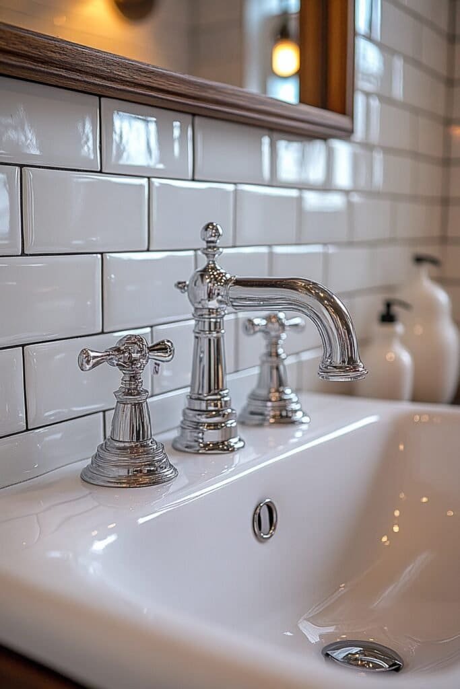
- Camera distance of the white subway tile near 68,380?
a. 103.3 cm b. 182.3 cm c. 321.7 cm
- a
- I'd like the distance from the camera to the fluted faucet column.
a. 109.9 cm b. 164.6 cm
- a
- How far does the camera sit from the curved faucet spout?
a. 102.4 cm b. 52.9 cm
- a
- Depth estimate for the chrome faucet near 209,342, please.
a. 109.9 cm b. 220.8 cm
- a
